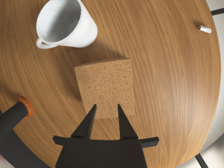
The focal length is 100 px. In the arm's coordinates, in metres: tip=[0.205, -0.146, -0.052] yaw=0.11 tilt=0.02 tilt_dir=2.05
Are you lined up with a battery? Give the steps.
Battery: pixel (204, 28)
Spot straight below the gripper: (108, 95)
Gap right in the image ≈ 0.294 m
Gap up in the image ≈ 0.185 m
Image right, in the arm's axes = (cos(yaw), sin(yaw)) = (cos(0.11), sin(0.11)) = (0.994, 0.110)
Image up, in the arm's axes = (-sin(yaw), cos(yaw)) = (-0.110, 0.994)
Move = gap right × image right + gap up × image up = 0.294 × (0.994, 0.110) + 0.185 × (-0.110, 0.994) = (0.272, 0.216) m
New position = tip + move = (0.205, -0.146) + (0.272, 0.216) = (0.477, 0.070) m
Length of the move = √(0.272² + 0.216²) = 0.347 m
Lined up (within 0.02 m)? 0.347 ≥ 0.02, so no
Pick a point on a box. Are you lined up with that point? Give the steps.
Box: pixel (106, 86)
Spot straight below the gripper: (108, 95)
Gap right in the image ≈ -0.002 m
Gap up in the image ≈ 0.018 m
Image right, in the arm's axes = (cos(yaw), sin(yaw)) = (cos(0.11), sin(0.11)) = (0.994, 0.110)
Image up, in the arm's axes = (-sin(yaw), cos(yaw)) = (-0.110, 0.994)
Move = gap right × image right + gap up × image up = -0.002 × (0.994, 0.110) + 0.018 × (-0.110, 0.994) = (-0.004, 0.018) m
New position = tip + move = (0.205, -0.146) + (-0.004, 0.018) = (0.201, -0.128) m
Length of the move = √((-0.004)² + 0.018²) = 0.018 m
Lined up (within 0.02 m)? 0.018 < 0.02, so yes
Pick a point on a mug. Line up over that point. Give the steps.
Mug: pixel (63, 24)
Spot straight below the gripper: (108, 95)
Gap right in the image ≈ -0.093 m
Gap up in the image ≈ 0.155 m
Image right, in the arm's axes = (cos(yaw), sin(yaw)) = (cos(0.11), sin(0.11)) = (0.994, 0.110)
Image up, in the arm's axes = (-sin(yaw), cos(yaw)) = (-0.110, 0.994)
Move = gap right × image right + gap up × image up = -0.093 × (0.994, 0.110) + 0.155 × (-0.110, 0.994) = (-0.109, 0.144) m
New position = tip + move = (0.205, -0.146) + (-0.109, 0.144) = (0.096, -0.002) m
Length of the move = √((-0.109)² + 0.144²) = 0.181 m
Already lined up (within 0.02 m)? 0.181 ≥ 0.02, so no
